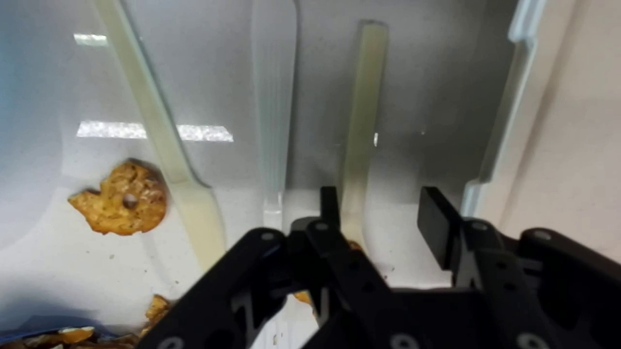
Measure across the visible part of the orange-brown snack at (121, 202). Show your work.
True size ≈ 2.8 cm
Edge pixels: (106, 178), (140, 231)
Size in the image = √((140 − 106)² + (231 − 178)²) = 63 px
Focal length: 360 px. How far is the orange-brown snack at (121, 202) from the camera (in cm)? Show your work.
Distance from the camera = focal length × true size ÷ size in the image = 360 × 2.8 ÷ 63 = 16.0 cm
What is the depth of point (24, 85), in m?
0.138
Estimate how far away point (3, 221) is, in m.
0.162
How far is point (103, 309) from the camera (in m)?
0.190
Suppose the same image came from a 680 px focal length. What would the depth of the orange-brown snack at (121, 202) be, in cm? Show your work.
Distance from the camera = focal length × true size ÷ size in the image = 680 × 2.8 ÷ 63 = 30.2 cm
